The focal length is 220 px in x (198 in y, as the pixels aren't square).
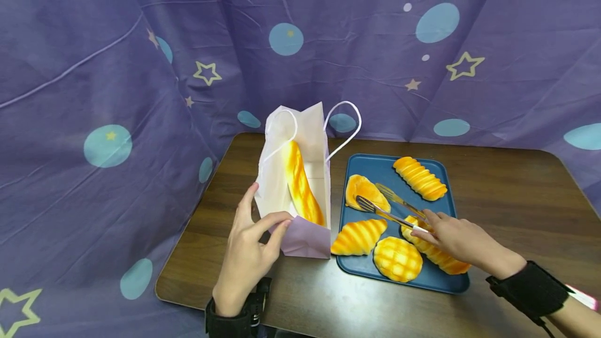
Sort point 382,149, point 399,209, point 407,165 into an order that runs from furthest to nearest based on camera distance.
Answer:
point 382,149 > point 407,165 > point 399,209

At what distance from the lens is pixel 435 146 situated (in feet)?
2.33

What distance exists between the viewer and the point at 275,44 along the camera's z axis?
0.48 m

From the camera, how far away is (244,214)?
32.2cm

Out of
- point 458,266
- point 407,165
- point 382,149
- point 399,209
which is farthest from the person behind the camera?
point 382,149

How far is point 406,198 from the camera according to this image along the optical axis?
59.0 centimetres

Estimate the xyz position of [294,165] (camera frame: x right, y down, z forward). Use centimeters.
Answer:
(-0.3, -1.2, 59.6)

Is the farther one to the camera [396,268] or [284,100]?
[284,100]

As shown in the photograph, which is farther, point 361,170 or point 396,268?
point 361,170

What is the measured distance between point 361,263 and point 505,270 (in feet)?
0.82

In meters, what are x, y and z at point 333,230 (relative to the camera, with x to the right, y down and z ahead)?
(0.095, 0.172, 0.553)

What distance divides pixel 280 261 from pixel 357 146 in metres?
0.47

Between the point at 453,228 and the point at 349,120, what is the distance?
16.03 inches

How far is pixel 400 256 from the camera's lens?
0.47 m

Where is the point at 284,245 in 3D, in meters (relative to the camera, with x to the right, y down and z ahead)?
(-0.024, 0.177, 0.460)

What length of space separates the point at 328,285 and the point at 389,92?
0.54 m

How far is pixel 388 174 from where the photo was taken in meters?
0.64

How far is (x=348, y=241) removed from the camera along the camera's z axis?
488 mm

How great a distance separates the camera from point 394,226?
53.6 centimetres

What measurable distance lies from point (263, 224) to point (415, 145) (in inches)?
24.78

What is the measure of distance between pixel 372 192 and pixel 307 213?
0.17 m

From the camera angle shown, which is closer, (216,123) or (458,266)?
(458,266)

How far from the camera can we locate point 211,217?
62.9 cm
